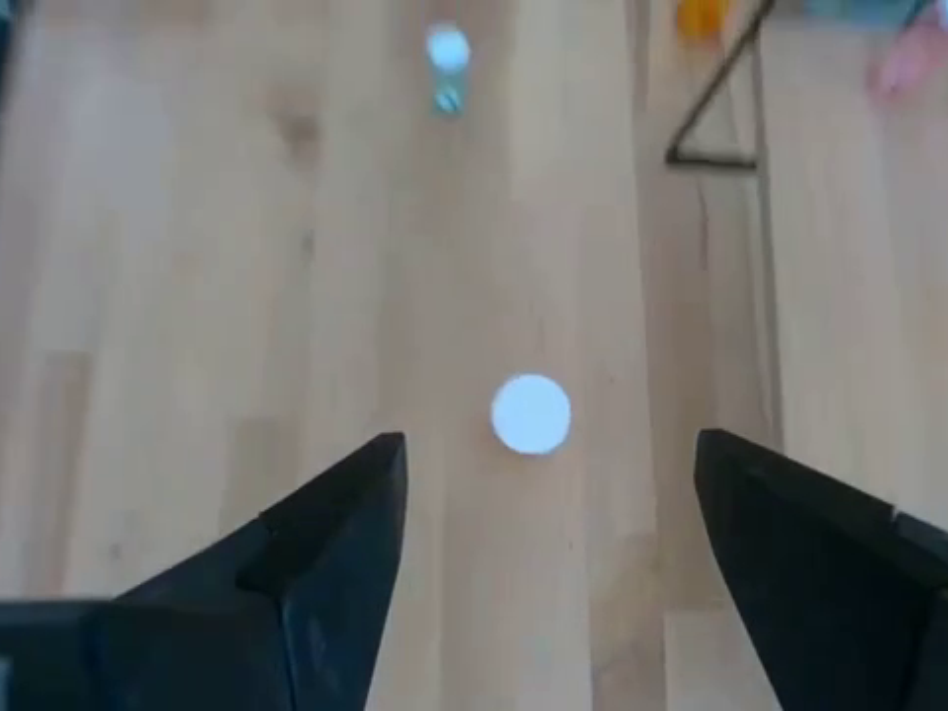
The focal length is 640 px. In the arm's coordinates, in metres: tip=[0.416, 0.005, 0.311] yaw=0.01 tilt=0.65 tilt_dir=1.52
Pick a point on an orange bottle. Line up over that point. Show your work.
Orange bottle: pixel (530, 413)
Where the gripper would land: (481, 519)
Error right in the image ≈ 0.026 m
Error up in the image ≈ 0.058 m
Image right, in the arm's axes = (cos(yaw), sin(yaw)) = (cos(0.01), sin(0.01)) = (1.000, 0.010)
Image up, in the arm's axes = (-sin(yaw), cos(yaw)) = (-0.010, 1.000)
Move = error right * image right + error up * image up = 0.026 * (1.000, 0.010) + 0.058 * (-0.010, 1.000) = (0.025, 0.058) m
Goal = tip + move = (0.416, 0.005) + (0.025, 0.058) = (0.441, 0.063) m
Distance to move = sqrt(0.025^2 + 0.058^2) = 0.063 m
Lined up before the move (within 0.02 m)? 0.063 >= 0.02, so no
